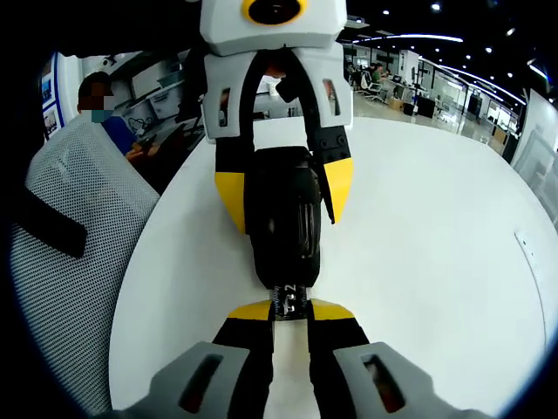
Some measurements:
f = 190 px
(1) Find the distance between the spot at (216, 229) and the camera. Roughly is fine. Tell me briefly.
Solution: Close to 185 millimetres.
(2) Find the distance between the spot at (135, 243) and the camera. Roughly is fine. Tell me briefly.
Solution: Close to 194 millimetres.
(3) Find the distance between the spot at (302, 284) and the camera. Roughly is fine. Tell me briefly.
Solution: Close to 118 millimetres.
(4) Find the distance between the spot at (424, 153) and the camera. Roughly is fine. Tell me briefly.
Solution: Close to 287 millimetres.
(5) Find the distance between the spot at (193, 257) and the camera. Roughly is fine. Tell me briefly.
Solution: Close to 161 millimetres.
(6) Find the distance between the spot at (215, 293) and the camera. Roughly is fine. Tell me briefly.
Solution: Close to 135 millimetres.
